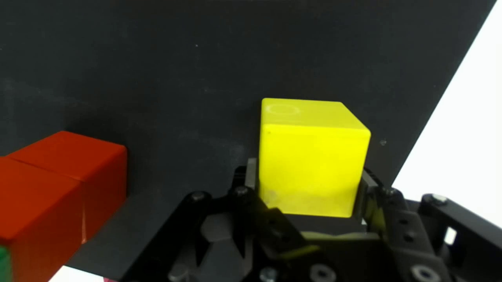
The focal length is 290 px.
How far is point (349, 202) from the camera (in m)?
0.15
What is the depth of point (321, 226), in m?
0.23
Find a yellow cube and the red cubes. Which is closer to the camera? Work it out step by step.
Yellow cube: at (313, 168), depth ≈ 14.2 cm
Red cubes: at (66, 156), depth ≈ 17.8 cm
Compare the depths: 14.2 < 17.8
Answer: yellow cube
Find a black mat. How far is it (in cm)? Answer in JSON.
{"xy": [176, 58], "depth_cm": 18.9}
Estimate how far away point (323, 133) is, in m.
0.14
